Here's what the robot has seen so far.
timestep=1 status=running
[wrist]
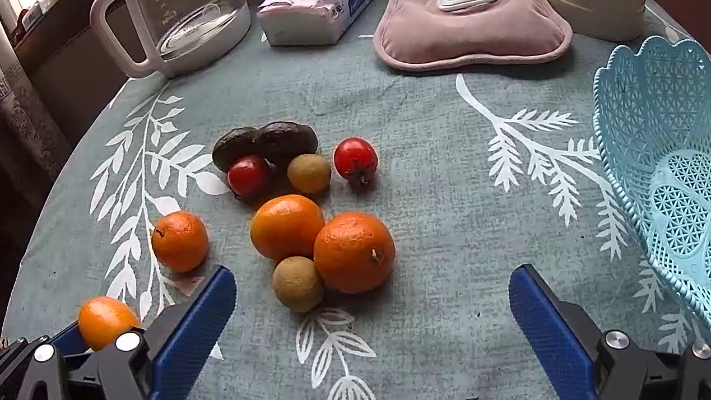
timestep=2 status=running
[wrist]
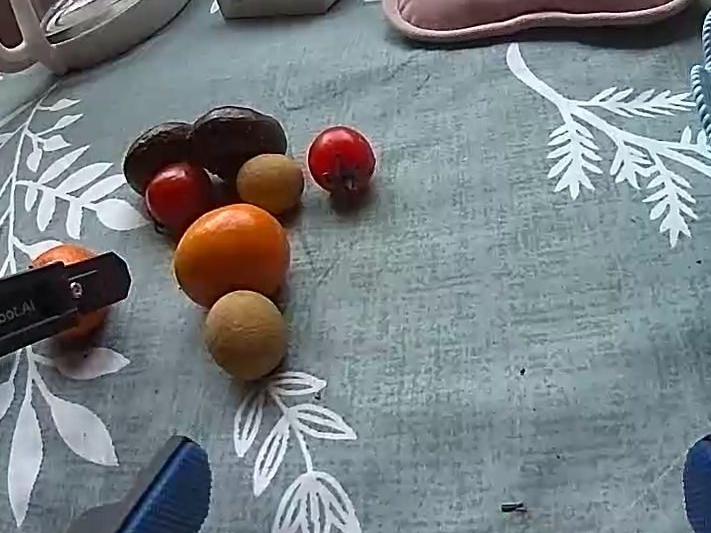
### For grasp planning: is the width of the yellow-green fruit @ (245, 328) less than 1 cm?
No

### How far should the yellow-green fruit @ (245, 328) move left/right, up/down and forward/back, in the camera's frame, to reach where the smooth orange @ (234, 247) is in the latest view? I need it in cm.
0.8 cm to the left / 2.6 cm up / 1.2 cm forward

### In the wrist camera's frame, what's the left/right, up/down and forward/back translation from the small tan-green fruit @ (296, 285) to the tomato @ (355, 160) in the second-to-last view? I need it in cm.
2.7 cm to the right / 6.1 cm up / 4.2 cm forward

